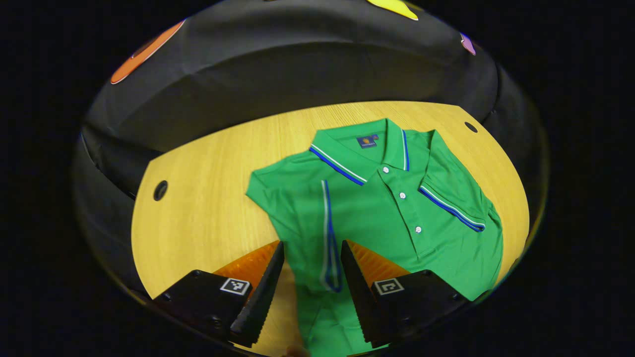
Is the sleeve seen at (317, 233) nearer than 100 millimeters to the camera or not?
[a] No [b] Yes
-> [a]
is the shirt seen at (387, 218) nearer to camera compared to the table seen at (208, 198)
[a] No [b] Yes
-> [b]
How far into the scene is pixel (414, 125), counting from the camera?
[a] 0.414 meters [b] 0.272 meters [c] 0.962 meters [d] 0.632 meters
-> [b]
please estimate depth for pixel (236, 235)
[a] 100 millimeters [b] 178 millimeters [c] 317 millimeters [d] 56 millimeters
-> [b]
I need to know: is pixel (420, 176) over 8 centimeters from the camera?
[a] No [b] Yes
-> [b]
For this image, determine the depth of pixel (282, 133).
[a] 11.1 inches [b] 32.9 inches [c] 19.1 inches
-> [a]
